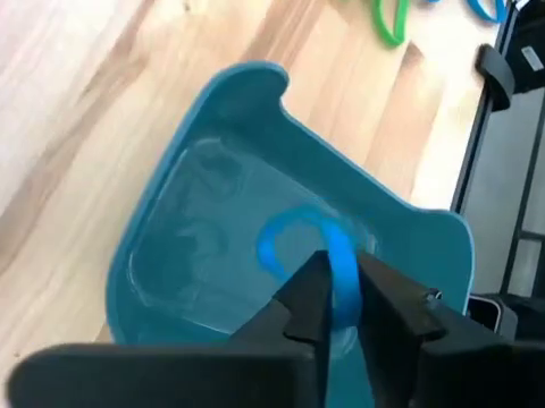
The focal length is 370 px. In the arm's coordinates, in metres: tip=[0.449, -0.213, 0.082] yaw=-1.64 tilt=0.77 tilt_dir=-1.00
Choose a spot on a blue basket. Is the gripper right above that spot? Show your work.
Blue basket: pixel (248, 168)
Where the gripper would land: (224, 259)
Offset right in the image ≈ 0.009 m
Offset up in the image ≈ 0.043 m
Image right, in the arm's axes = (cos(yaw), sin(yaw)) = (cos(-1.64), sin(-1.64)) = (-0.069, -0.998)
Image up, in the arm's axes = (-sin(yaw), cos(yaw)) = (0.998, -0.069)
Move = offset right * image right + offset up * image up = 0.009 * (-0.069, -0.998) + 0.043 * (0.998, -0.069) = (0.042, -0.012) m
Target = tip + move = (0.449, -0.213) + (0.042, -0.012) = (0.491, -0.225) m
Distance to move = sqrt(0.042^2 + (-0.012)^2) = 0.044 m
Lined up (within 0.02 m)? 0.044 >= 0.02, so no
